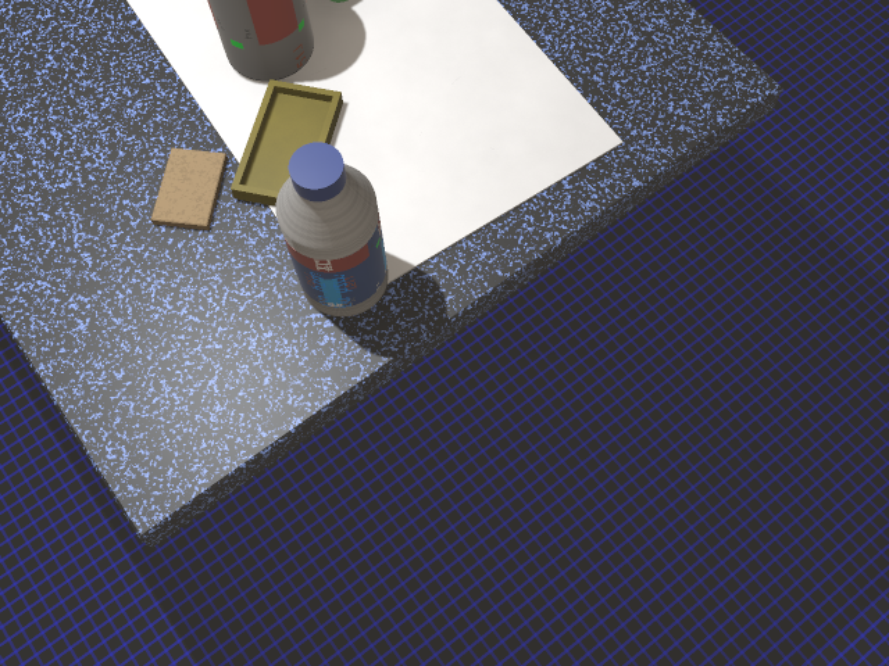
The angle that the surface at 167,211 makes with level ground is 0 deg.
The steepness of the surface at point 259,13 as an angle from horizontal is 90 deg.
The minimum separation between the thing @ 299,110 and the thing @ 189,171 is 0.012 m.
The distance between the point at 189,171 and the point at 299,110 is 0.090 m.
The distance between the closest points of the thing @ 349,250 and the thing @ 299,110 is 0.027 m.
